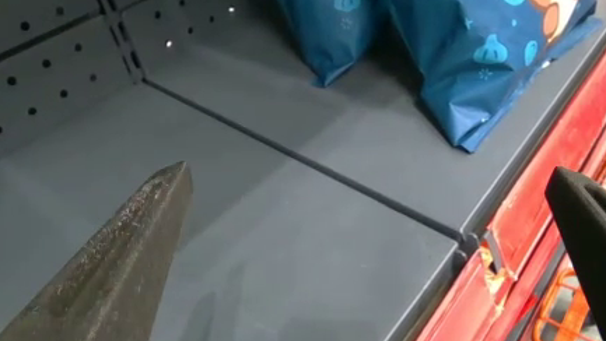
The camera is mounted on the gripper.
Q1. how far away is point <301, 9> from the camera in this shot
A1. About 15.6 inches.

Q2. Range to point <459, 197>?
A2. About 10.9 inches.

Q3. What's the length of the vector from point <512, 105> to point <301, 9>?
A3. About 7.4 inches.

